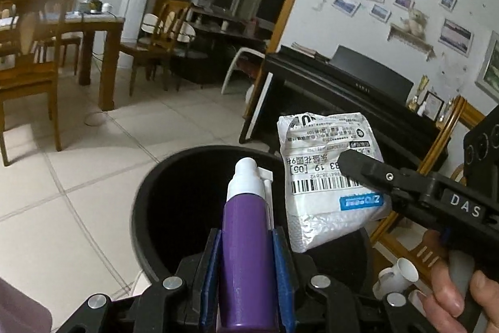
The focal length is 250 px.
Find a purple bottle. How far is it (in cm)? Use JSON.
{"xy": [246, 268], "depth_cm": 9.2}
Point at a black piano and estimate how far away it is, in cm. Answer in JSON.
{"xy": [354, 94], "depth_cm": 155.3}
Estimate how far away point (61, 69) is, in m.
2.462
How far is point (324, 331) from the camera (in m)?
0.061
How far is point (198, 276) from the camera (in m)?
0.083
